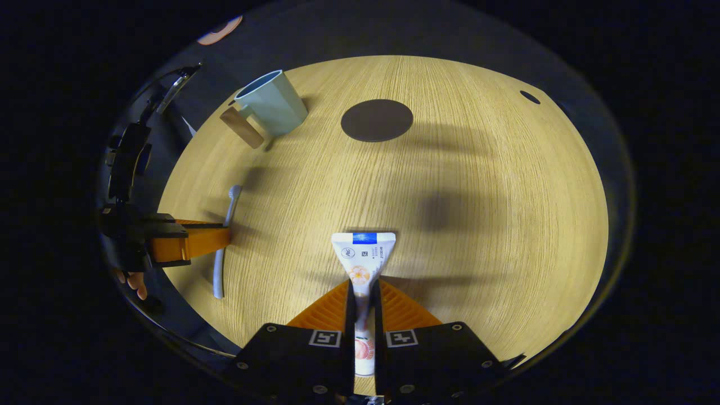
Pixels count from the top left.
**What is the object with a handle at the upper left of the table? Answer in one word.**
Mug

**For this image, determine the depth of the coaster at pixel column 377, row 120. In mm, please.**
189mm

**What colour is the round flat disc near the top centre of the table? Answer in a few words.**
Dark brown

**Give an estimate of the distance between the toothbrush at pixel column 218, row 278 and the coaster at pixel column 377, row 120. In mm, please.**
297mm

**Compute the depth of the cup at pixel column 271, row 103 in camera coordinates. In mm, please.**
157mm

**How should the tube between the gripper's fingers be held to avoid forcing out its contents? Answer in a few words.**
Gently, without squeezing hard

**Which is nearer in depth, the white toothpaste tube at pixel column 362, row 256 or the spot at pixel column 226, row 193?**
the white toothpaste tube at pixel column 362, row 256

